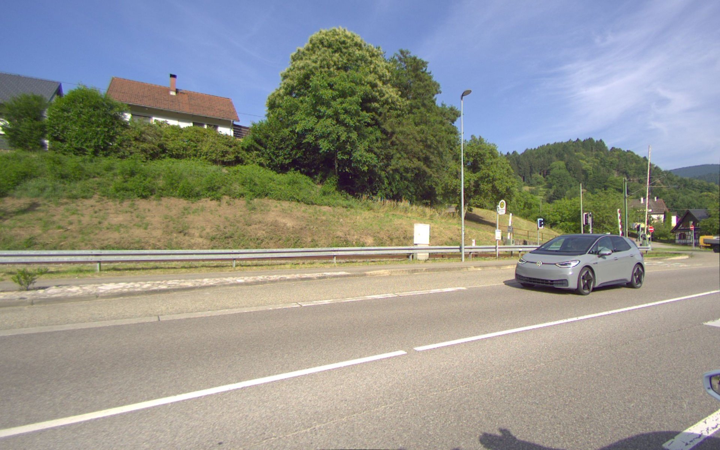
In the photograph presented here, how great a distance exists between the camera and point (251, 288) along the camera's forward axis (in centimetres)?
889

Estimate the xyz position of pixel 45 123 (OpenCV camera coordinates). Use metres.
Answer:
(-21.43, -6.77, 24.98)

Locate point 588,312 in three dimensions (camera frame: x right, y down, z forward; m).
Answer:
(4.25, 1.54, 6.96)

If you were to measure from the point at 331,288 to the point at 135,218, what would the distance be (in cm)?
1748

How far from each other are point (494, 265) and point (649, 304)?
28.2 ft

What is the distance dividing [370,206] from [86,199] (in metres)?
19.3

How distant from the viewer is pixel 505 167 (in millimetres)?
39175

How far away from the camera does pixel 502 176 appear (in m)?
37.7

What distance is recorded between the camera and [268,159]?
31931mm

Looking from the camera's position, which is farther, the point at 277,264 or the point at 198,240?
the point at 198,240

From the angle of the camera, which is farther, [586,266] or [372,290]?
[586,266]

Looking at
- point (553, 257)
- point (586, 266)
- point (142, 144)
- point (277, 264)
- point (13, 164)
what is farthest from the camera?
point (142, 144)

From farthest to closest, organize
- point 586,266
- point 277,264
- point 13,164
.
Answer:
point 13,164, point 277,264, point 586,266

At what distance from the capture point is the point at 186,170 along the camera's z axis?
1055 inches

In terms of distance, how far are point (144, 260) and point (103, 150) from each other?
18.8 meters

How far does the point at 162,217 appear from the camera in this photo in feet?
72.6

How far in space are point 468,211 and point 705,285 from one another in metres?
38.4

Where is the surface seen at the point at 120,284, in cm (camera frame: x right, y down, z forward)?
(-563, 126, 860)

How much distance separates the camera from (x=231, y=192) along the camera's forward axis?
85.1 ft

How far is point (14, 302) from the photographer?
6925mm

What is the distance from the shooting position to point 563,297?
850 centimetres

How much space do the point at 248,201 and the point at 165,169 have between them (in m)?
5.83

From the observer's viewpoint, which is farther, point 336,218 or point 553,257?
point 336,218
